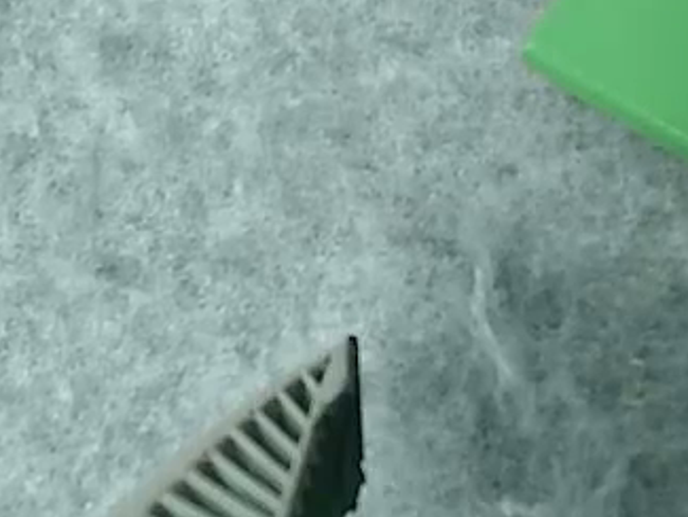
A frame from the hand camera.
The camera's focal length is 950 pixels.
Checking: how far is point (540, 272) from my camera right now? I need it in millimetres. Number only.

149

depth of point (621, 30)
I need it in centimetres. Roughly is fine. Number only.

14

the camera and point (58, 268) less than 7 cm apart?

No.

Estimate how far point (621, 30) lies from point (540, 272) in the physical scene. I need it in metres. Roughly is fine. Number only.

0.04

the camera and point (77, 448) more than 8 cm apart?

Yes.

